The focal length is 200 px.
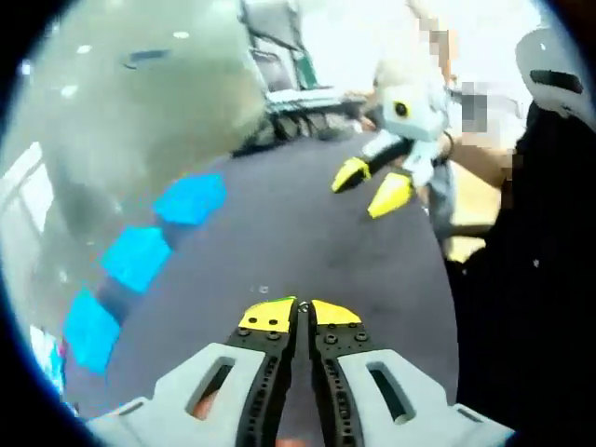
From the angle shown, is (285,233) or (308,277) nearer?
(308,277)

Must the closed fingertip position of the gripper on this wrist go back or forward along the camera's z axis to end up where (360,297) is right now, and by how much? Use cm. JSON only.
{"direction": "forward", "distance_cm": 5.9}

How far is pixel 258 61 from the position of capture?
0.562 meters

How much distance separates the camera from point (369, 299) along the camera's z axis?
7.06 inches

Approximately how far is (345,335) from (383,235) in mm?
196

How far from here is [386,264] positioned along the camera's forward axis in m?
0.207

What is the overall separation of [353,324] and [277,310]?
0.120ft

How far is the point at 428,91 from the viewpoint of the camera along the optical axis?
0.565 ft

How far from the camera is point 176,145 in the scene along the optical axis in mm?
574

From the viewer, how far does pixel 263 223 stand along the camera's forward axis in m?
0.319

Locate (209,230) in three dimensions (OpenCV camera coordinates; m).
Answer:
(-0.174, 0.026, 0.336)

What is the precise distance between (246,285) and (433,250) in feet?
0.769

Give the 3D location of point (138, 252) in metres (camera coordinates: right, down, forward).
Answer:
(-0.298, 0.066, 0.258)

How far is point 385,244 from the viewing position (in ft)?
0.759

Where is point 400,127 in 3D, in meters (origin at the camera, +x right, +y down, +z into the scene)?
(0.128, -0.118, 0.221)

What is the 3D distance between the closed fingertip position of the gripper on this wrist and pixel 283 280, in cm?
10.2

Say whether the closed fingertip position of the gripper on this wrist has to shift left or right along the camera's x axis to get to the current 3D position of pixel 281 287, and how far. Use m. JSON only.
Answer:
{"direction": "left", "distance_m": 0.023}

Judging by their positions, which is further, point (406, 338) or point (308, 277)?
point (308, 277)

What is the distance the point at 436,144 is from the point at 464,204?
1.453m

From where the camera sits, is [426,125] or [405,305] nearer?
[405,305]

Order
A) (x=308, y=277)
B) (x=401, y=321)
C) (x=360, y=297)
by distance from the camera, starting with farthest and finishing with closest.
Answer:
(x=308, y=277), (x=360, y=297), (x=401, y=321)

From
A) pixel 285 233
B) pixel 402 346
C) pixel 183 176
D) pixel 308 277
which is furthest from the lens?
pixel 183 176

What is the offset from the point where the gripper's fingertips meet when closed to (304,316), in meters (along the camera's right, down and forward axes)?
(0.002, 0.050, 0.057)

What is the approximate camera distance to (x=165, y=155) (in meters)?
0.531

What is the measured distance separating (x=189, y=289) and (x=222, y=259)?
68 millimetres

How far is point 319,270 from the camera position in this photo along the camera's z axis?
223 mm
